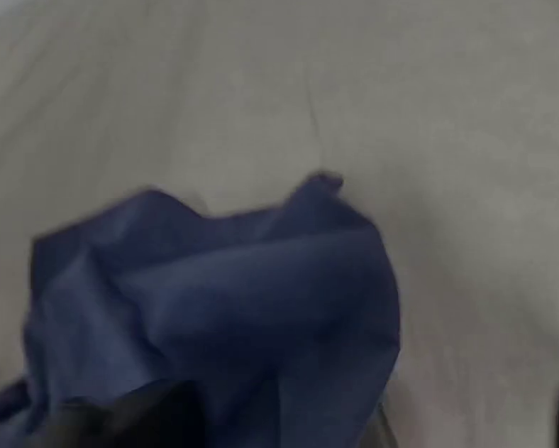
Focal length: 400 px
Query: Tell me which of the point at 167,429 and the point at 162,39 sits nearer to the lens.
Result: point at 167,429
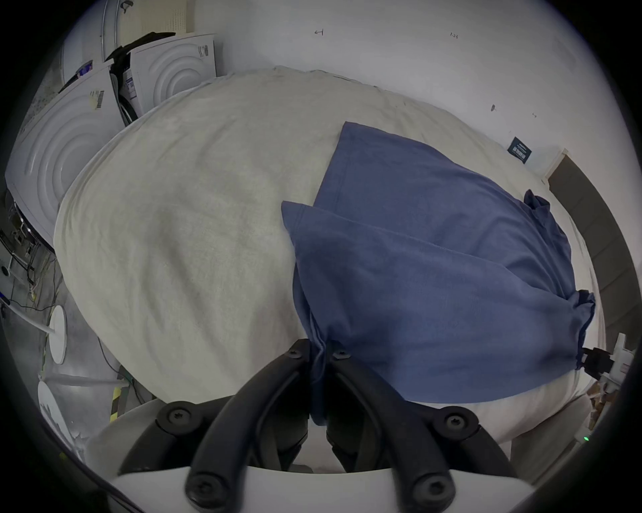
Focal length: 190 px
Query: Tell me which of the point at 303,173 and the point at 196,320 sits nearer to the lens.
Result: point at 196,320
